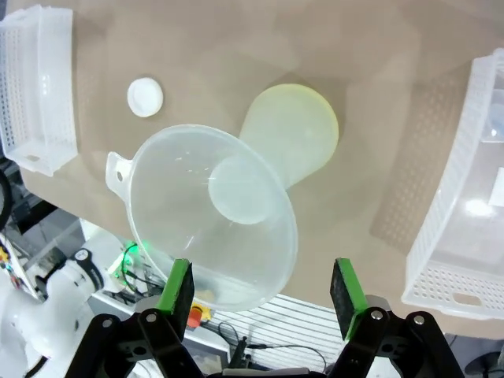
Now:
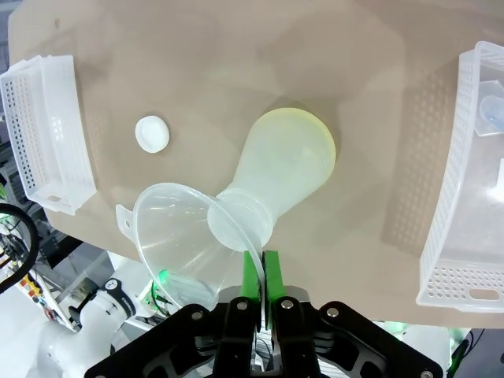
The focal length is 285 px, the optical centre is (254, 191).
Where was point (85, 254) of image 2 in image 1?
[56, 223]
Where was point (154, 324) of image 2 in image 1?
[122, 300]
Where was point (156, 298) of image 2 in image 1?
[126, 273]
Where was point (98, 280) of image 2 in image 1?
[66, 251]
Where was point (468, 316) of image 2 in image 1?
[448, 319]
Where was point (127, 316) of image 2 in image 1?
[95, 290]
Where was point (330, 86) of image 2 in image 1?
[341, 69]
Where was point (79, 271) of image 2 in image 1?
[48, 239]
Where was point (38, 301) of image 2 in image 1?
[5, 267]
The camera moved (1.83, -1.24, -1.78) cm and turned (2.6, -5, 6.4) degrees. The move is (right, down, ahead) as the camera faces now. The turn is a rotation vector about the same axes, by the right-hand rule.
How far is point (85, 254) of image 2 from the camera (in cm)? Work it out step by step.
Same point in image 1: (56, 223)
Lens distortion: too large to triangulate
Depth by eye ≈ 245.5 cm
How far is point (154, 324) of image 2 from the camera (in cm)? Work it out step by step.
Same point in image 1: (122, 300)
Lens distortion: too large to triangulate
Depth by eye ≈ 90.7 cm
